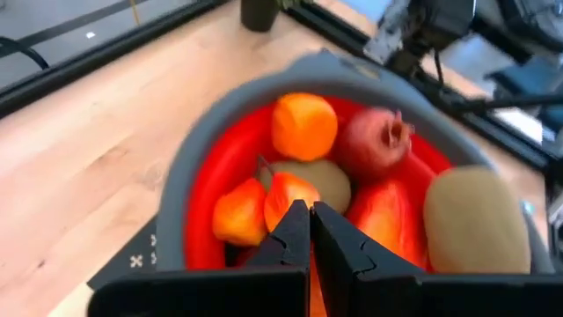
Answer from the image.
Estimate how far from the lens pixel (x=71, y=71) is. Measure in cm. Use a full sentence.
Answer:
Pixel (x=71, y=71) sits 38.1 cm from the camera.
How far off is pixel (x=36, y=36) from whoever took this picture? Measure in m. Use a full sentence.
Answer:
Pixel (x=36, y=36) has a depth from the camera of 1.537 m.
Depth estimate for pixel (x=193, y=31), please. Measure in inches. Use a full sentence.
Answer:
The distance between the lens and pixel (x=193, y=31) is 20.2 in.
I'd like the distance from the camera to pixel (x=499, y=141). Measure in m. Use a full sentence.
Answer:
The camera sees pixel (x=499, y=141) at a depth of 0.581 m.
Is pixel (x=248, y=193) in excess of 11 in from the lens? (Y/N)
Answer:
N
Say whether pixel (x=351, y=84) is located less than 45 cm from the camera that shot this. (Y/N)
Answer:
Y
